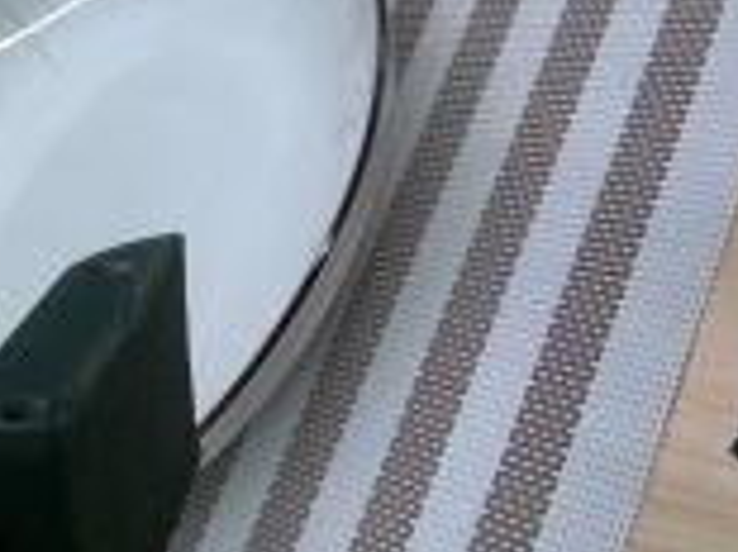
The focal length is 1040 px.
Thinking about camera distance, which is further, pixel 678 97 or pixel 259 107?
pixel 259 107

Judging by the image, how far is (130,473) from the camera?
8.3 cm

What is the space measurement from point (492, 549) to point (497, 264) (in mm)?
53

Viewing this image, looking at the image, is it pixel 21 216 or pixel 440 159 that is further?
pixel 21 216

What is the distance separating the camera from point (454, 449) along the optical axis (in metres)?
0.184

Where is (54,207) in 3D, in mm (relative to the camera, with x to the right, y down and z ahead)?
(-84, -19, 279)

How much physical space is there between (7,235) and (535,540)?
17.8 centimetres

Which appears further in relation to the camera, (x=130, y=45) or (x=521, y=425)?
(x=130, y=45)

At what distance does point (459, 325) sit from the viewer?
19.5 cm

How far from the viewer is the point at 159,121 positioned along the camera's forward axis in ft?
0.887

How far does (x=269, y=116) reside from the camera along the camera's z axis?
24.8 centimetres

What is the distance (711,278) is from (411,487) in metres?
0.064

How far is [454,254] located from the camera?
7.96 inches

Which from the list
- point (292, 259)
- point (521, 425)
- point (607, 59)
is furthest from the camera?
point (292, 259)

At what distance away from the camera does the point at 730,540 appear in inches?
6.03

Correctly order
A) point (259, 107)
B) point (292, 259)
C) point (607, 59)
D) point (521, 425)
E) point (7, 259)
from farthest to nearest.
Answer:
point (7, 259) → point (259, 107) → point (292, 259) → point (607, 59) → point (521, 425)

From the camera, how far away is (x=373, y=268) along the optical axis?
0.694 ft

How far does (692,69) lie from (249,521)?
0.120 m

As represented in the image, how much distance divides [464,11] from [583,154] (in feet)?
0.171

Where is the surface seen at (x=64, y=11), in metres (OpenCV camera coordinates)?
(-0.085, -0.074, 0.288)

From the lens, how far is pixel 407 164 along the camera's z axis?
219mm

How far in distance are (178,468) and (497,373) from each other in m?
0.098

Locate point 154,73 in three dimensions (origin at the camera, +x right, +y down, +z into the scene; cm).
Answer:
(-5.7, -5.4, 27.6)
